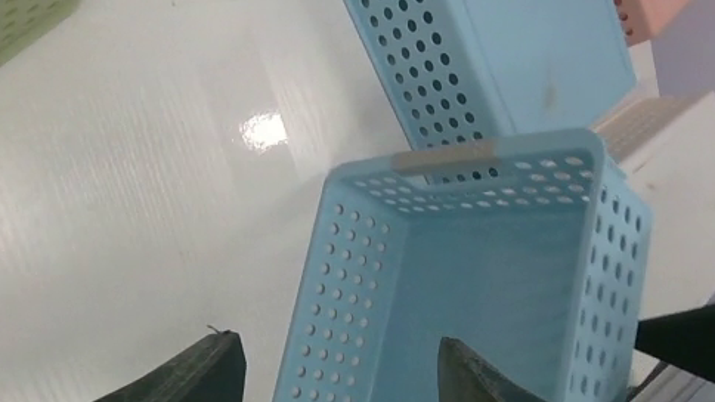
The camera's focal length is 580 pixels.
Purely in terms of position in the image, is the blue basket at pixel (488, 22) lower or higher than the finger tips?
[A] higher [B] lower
[A]
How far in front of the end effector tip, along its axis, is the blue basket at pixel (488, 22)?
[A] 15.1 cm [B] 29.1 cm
[B]
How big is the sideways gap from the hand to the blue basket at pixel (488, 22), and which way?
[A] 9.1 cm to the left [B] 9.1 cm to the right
[B]
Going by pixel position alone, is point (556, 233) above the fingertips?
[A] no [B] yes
[B]
